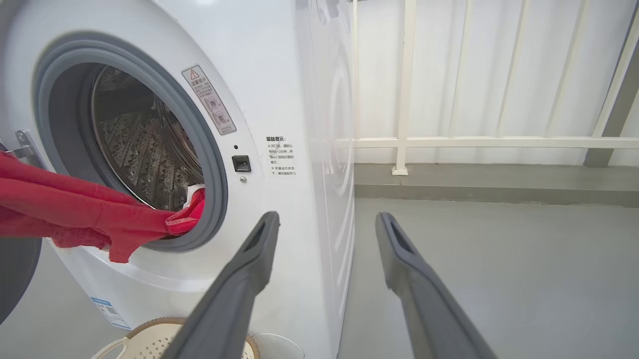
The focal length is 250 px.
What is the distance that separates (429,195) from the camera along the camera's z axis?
1022 mm

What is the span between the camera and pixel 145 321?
0.524 m

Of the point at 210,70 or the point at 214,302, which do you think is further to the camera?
the point at 210,70

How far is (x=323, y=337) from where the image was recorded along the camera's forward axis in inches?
15.75

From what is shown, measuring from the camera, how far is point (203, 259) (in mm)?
409

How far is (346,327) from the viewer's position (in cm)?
55.6

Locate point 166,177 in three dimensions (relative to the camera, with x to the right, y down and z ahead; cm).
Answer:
(-39.4, -0.2, 62.6)

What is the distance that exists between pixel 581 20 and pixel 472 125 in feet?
1.534

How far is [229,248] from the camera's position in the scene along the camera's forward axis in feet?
1.256

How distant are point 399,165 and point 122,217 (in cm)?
98.9

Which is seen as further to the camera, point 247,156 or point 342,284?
point 342,284

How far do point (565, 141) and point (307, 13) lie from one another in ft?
3.968

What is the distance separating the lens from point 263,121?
25.6cm

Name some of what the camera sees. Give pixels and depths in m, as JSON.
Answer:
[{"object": "white railing", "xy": [404, 100], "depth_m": 0.963}]

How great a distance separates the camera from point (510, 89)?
0.922m

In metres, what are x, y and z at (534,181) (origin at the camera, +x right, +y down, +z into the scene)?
(0.868, 0.013, 0.959)

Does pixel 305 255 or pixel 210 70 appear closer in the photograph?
pixel 210 70

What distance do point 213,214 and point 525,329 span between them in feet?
2.231
